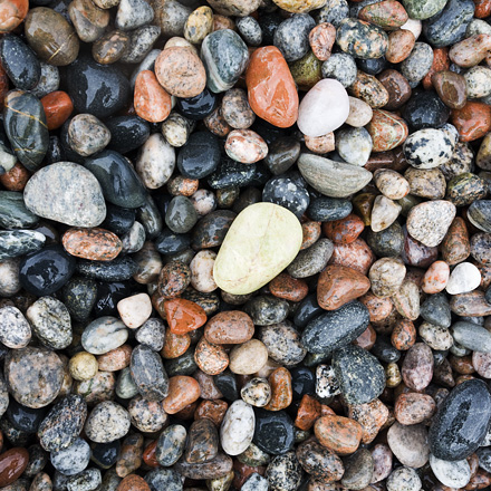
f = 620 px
the reddish orange stone at pixel (271, 87) z distance from camera: 13 inches.
depth at the pale yellow oval stone at pixel (257, 248): 14 inches.
the surface at (113, 162) / the glossy black stone at pixel (462, 421) distance: 10 inches.
depth reading for the glossy black stone at pixel (462, 421): 14 inches.
the surface at (142, 283) distance to camera: 15 inches.
camera depth of the surface at (367, 345): 15 inches.
